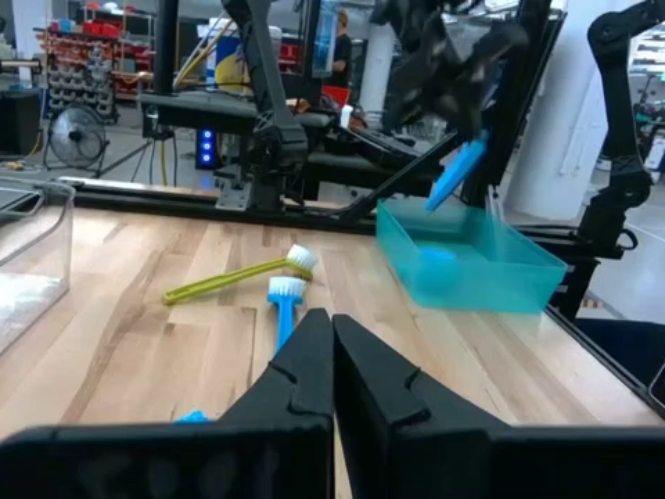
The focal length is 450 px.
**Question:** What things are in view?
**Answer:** brushes, bins, robot arms, a wooden table, a fan

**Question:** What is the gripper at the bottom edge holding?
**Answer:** nothing visible

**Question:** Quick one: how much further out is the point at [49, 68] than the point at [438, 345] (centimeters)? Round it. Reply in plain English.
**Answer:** The point at [49, 68] sits 281 cm further back.

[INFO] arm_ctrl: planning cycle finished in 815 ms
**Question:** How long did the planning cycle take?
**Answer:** 815 ms

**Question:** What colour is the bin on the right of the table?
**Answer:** The bin on the right is teal.

